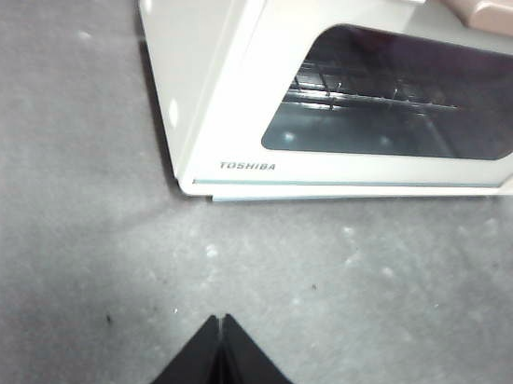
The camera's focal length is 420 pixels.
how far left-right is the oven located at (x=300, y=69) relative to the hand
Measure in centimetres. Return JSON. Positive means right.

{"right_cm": 4.2}

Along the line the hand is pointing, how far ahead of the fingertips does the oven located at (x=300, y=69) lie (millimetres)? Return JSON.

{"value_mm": 141}

